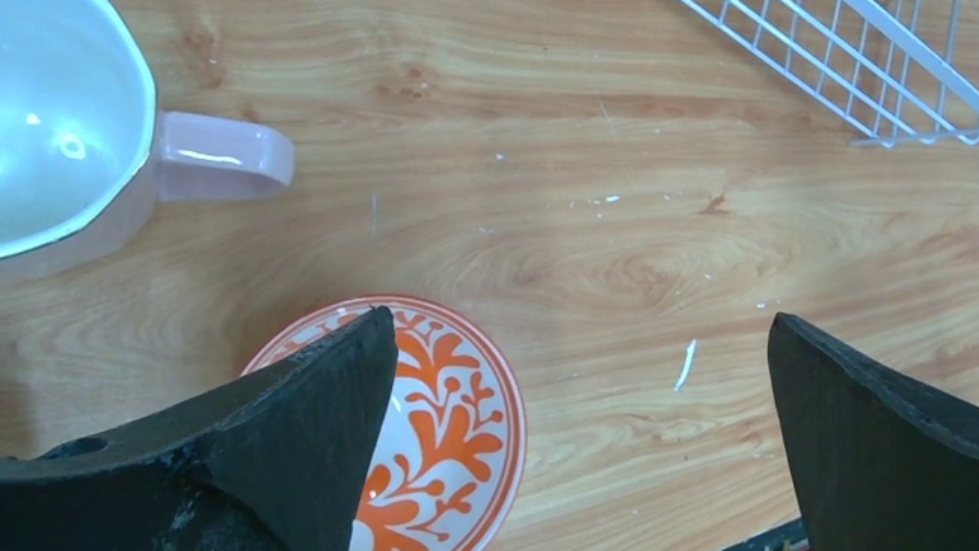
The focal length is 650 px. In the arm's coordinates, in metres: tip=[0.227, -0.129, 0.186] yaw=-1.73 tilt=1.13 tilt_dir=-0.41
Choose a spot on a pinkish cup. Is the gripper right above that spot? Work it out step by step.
Pinkish cup: pixel (29, 138)
Going straight down, the gripper lands at: (424, 341)
Offset right in the picture ~ -0.143 m
Offset up in the picture ~ 0.071 m
Picture right, in the arm's axes = (cos(yaw), sin(yaw)) = (cos(-1.73), sin(-1.73)) = (-0.159, -0.987)
Picture up, in the arm's axes = (-sin(yaw), cos(yaw)) = (0.987, -0.159)
Move = offset right * picture right + offset up * picture up = -0.143 * (-0.159, -0.987) + 0.071 * (0.987, -0.159) = (0.093, 0.130) m
New position = tip + move = (0.227, -0.129) + (0.093, 0.130) = (0.320, 0.001) m
Length of the move = sqrt(0.093**2 + 0.130**2) = 0.160 m
Lined up (within 0.02 m)? 0.160 >= 0.02, so no
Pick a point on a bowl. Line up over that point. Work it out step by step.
Bowl: pixel (442, 441)
Going straight down, the gripper lands at: (424, 341)
Offset right in the picture ~ 0.017 m
Offset up in the picture ~ -0.042 m
Picture right, in the arm's axes = (cos(yaw), sin(yaw)) = (cos(-1.73), sin(-1.73)) = (-0.159, -0.987)
Picture up, in the arm's axes = (-sin(yaw), cos(yaw)) = (0.987, -0.159)
Move = offset right * picture right + offset up * picture up = 0.017 * (-0.159, -0.987) + (-0.042) * (0.987, -0.159) = (-0.044, -0.010) m
New position = tip + move = (0.227, -0.129) + (-0.044, -0.010) = (0.183, -0.139) m
Length of the move = sqrt((-0.044)**2 + (-0.010)**2) = 0.045 m
Lined up already (within 0.02 m)? 0.045 >= 0.02, so no
